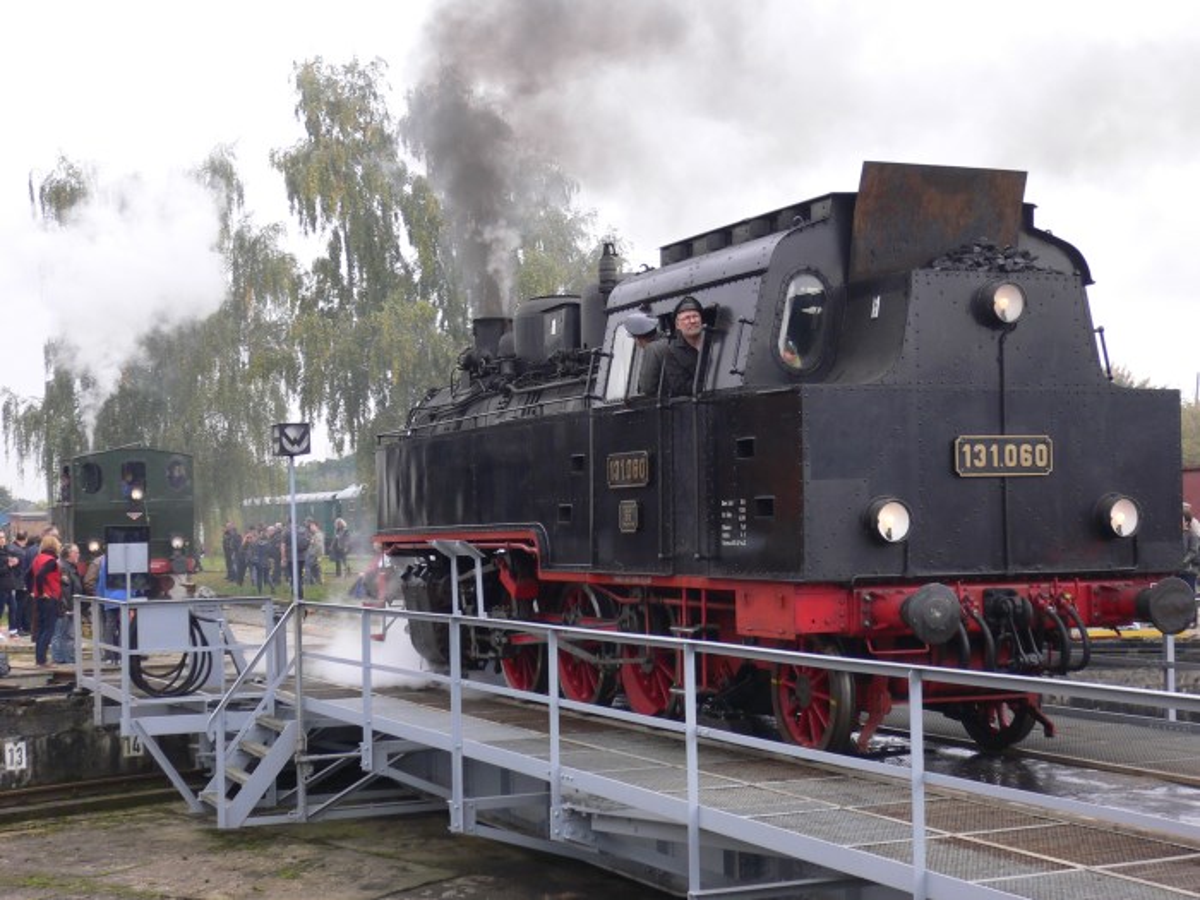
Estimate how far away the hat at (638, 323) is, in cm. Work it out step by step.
Opposite edges: (622, 324), (659, 324)
Real size: about 27.3 cm
Size in pixels = 659 - 622 = 37 px
Focal length: about 2110 px
Depth = focal length * real size / size in pixels = 2110 * 27.3 / 37 = 1556.8 cm
